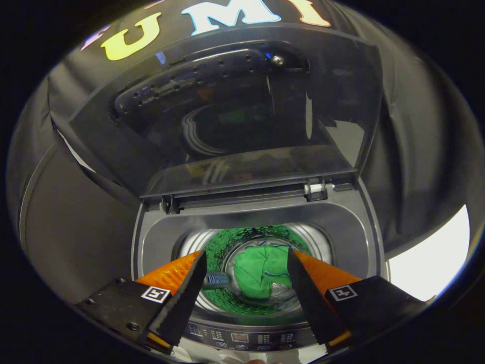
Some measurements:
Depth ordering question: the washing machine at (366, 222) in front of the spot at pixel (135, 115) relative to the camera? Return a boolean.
False
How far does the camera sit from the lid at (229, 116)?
Depth: 142mm.
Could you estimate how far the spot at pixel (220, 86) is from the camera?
The depth is 114mm.
